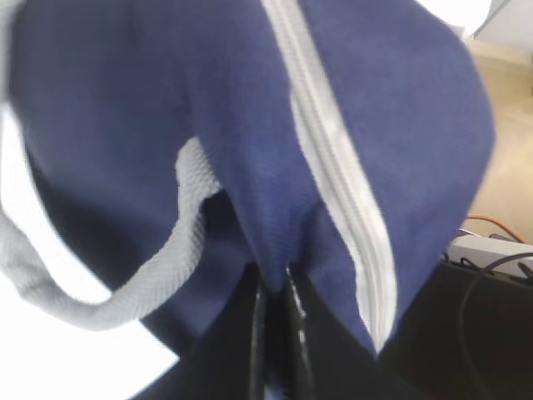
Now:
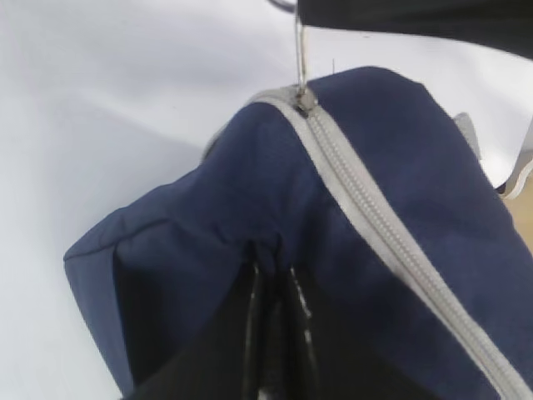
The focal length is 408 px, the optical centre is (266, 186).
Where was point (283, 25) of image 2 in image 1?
out of view
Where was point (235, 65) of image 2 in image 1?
out of view
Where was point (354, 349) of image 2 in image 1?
on the gripper
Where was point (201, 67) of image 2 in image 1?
out of view
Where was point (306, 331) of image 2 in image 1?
on the gripper
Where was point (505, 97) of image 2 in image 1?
out of view
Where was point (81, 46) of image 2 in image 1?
out of view
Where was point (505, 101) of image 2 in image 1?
out of view
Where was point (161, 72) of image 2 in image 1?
out of view
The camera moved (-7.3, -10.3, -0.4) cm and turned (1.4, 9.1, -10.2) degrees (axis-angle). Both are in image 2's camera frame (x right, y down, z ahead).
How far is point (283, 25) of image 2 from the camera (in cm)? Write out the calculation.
In image 1: out of view, so can't triangulate
Depth ≈ 39.0 cm
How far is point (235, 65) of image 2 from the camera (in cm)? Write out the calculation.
In image 1: out of view, so can't triangulate
Depth ≈ 36.8 cm
